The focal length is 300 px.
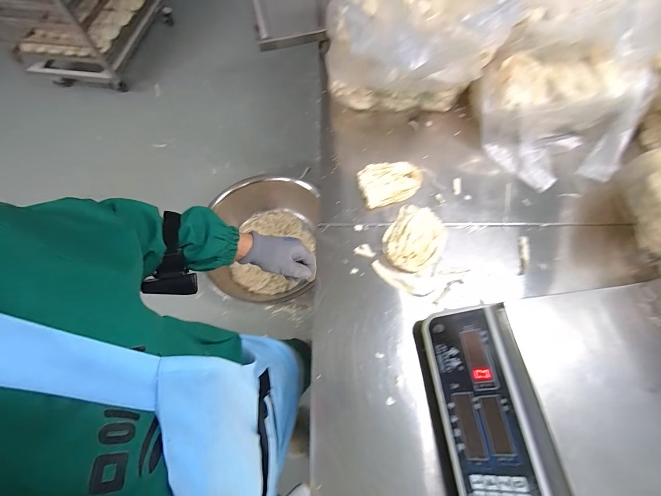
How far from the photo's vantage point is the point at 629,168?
621mm

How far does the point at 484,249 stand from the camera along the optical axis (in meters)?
0.596

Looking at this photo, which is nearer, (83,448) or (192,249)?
(83,448)

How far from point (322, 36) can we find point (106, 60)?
62.05 inches

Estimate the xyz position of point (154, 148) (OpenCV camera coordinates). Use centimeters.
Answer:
(-104.1, -59.2, 180.1)

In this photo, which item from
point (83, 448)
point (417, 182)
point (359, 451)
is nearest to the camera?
point (83, 448)

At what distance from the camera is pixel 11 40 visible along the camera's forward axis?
165.3 cm

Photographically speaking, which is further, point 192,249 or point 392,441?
point 392,441

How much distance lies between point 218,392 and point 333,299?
0.345 meters

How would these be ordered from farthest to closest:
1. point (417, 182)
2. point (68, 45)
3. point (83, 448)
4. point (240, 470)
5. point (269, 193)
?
point (68, 45), point (269, 193), point (417, 182), point (240, 470), point (83, 448)

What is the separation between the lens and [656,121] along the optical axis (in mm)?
665

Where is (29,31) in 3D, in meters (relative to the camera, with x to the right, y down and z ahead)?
(-1.600, -1.148, 1.612)

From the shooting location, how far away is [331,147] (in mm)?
714

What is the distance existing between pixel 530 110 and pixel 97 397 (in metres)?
0.777

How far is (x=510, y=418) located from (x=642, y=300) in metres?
0.256

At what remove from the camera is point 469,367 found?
444 mm

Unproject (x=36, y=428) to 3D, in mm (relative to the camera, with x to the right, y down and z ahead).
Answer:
(-139, 85, 144)

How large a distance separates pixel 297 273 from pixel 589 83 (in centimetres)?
69.4

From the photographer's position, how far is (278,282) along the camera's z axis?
4.493 ft

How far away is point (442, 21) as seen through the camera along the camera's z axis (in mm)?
512

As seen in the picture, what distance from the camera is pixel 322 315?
56.6cm

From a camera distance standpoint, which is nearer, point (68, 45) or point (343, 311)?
point (343, 311)

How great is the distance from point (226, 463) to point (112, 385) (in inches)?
4.74
